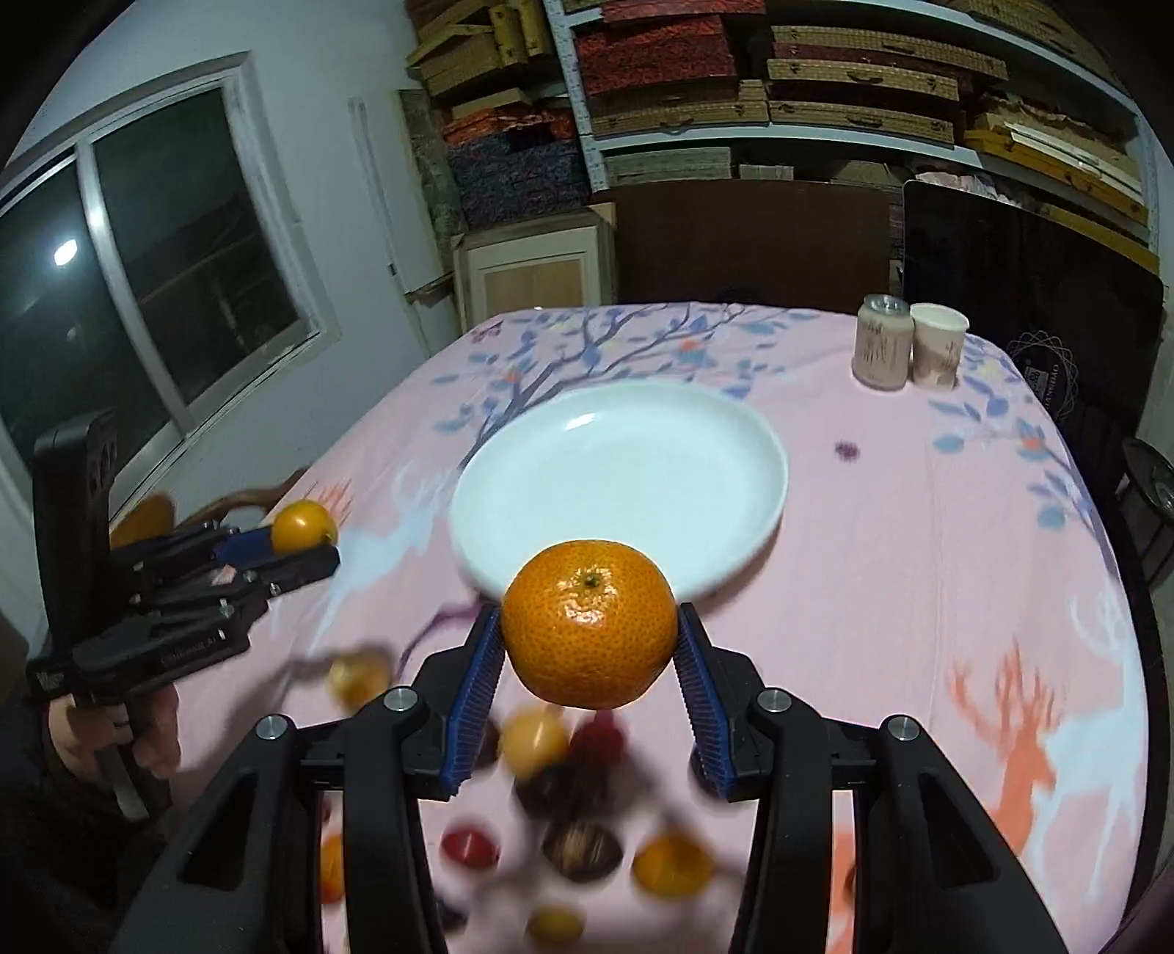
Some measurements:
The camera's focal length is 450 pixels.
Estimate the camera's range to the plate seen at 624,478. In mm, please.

Roughly 374 millimetres.

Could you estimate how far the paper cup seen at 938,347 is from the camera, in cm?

Roughly 35.0 centimetres.

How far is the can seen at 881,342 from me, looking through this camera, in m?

Roughly 0.373 metres.

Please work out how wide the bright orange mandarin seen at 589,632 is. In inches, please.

Roughly 1.8 inches.

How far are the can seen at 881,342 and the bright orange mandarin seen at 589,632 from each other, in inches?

Roughly 17.6 inches.

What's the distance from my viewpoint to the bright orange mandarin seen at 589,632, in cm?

Roughly 10.2 centimetres.

